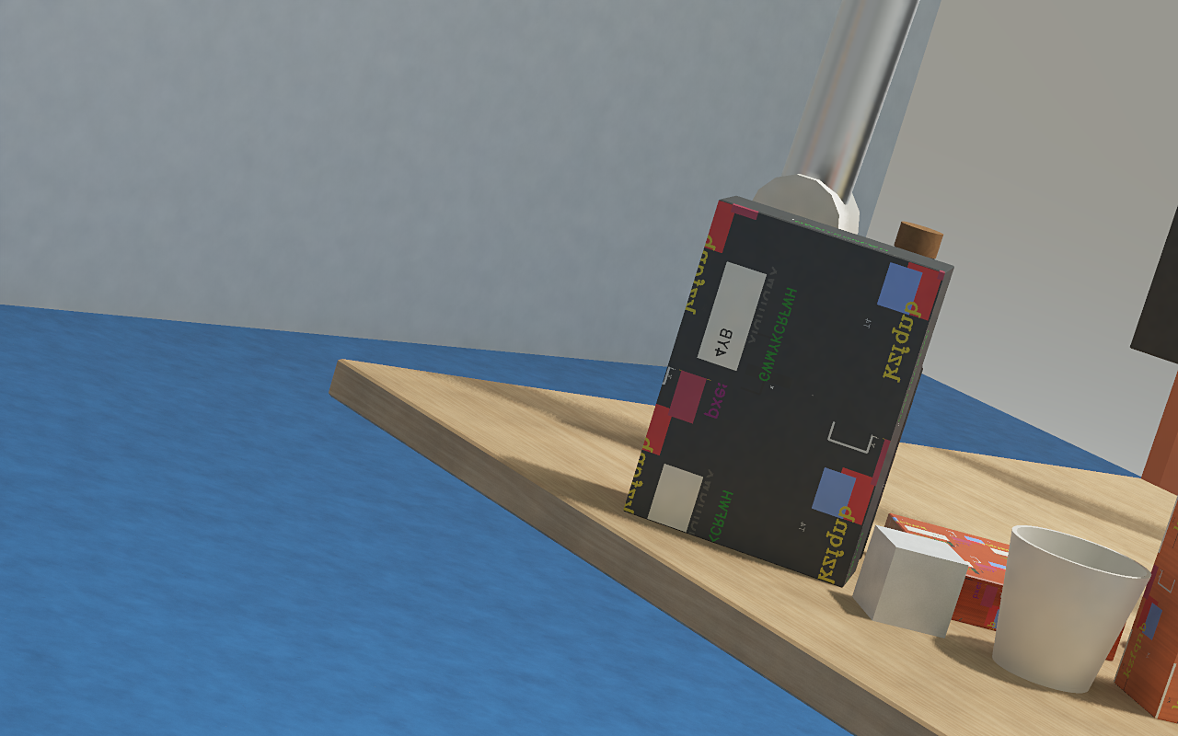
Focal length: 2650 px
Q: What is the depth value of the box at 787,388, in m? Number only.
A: 1.72
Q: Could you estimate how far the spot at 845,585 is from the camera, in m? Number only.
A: 1.74
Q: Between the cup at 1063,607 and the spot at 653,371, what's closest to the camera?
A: cup at 1063,607
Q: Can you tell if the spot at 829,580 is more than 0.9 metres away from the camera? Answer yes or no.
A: Yes.
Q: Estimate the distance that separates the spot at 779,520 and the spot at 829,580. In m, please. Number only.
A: 0.05
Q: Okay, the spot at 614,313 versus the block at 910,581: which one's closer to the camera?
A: block at 910,581
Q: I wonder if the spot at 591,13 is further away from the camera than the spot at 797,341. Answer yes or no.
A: Yes.
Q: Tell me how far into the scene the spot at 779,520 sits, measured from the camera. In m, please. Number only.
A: 1.73
